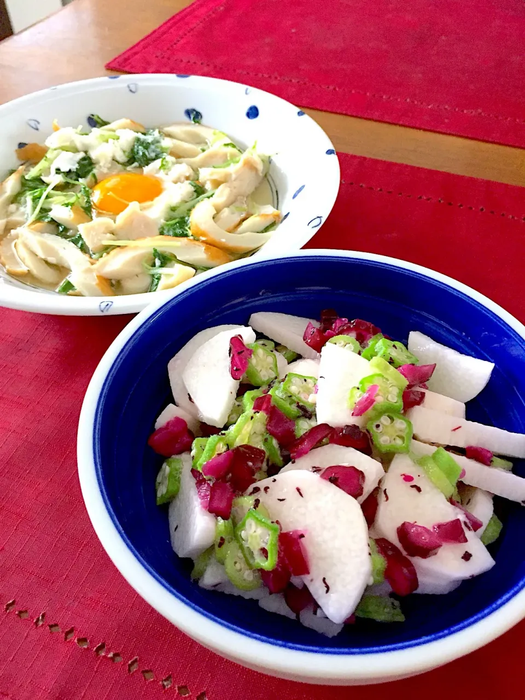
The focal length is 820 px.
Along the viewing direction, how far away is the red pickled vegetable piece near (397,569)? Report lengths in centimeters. It's roughly 25.5 centimeters from the lens.
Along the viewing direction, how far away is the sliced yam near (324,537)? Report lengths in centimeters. It's roughly 25.4 centimeters from the lens.
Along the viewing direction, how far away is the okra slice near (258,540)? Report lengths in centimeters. It's roughly 25.5 centimeters from the lens.
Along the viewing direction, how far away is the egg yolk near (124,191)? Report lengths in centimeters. It's roughly 47.3 centimeters from the lens.
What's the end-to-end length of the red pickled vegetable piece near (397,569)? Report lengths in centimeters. Roughly 1.9 centimeters at its longest.
